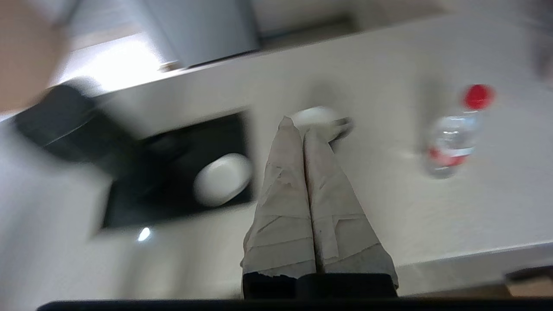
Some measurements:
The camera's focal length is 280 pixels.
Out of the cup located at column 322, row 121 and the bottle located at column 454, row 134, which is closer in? bottle
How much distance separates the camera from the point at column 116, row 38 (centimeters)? 231.0
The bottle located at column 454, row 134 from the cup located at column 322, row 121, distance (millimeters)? 232
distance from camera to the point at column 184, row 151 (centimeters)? 68.1
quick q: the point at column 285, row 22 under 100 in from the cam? yes
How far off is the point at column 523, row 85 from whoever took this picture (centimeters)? 59.3
